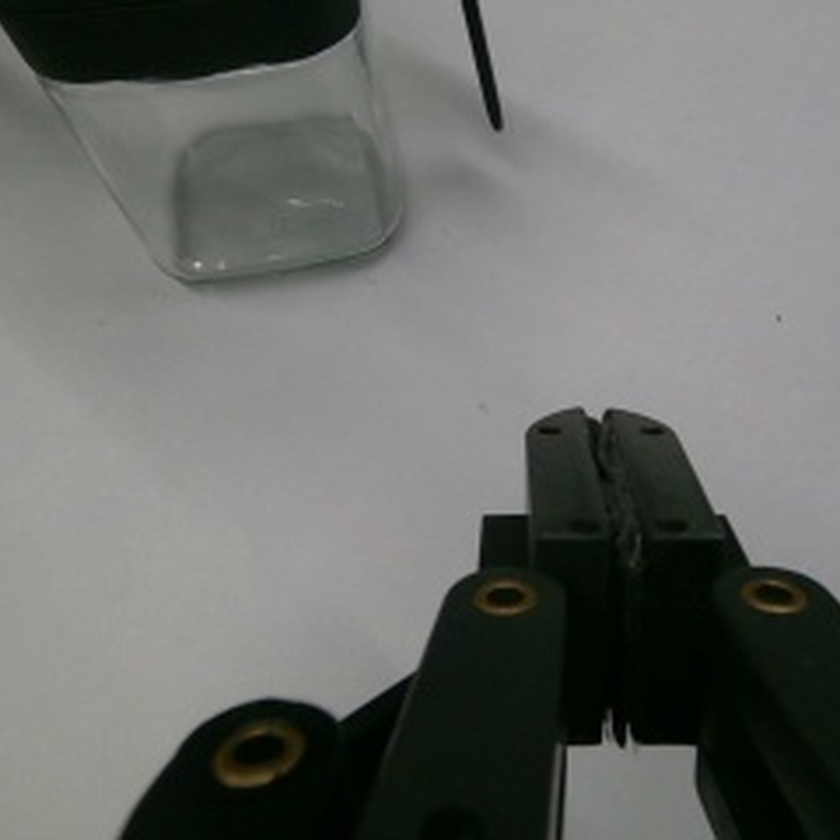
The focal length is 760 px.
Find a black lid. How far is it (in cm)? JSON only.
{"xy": [85, 40], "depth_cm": 14.8}
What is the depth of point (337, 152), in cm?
18.5
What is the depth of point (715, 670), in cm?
7.2
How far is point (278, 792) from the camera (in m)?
0.052
